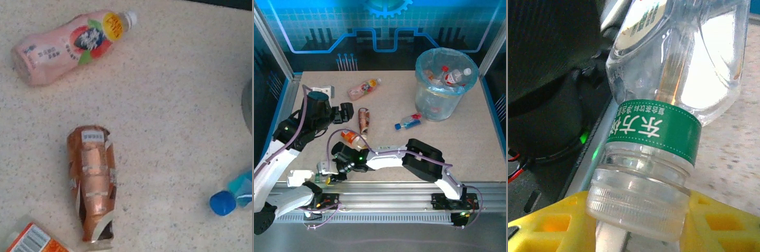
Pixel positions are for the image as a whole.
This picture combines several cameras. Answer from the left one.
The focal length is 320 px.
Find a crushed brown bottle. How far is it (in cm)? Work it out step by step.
Position in the image: (92, 185)
Edges: (72, 197), (114, 194)
Size in pixels = sqrt((114 - 72)^2 + (197 - 194)^2) = 42 px
True size ≈ 4.9 cm
Distance from the camera = focal length * true size / size in pixels = 320 * 4.9 / 42 = 37.3 cm
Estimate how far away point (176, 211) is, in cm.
44.0
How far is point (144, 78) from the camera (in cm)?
53.0
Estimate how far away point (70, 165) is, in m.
0.390
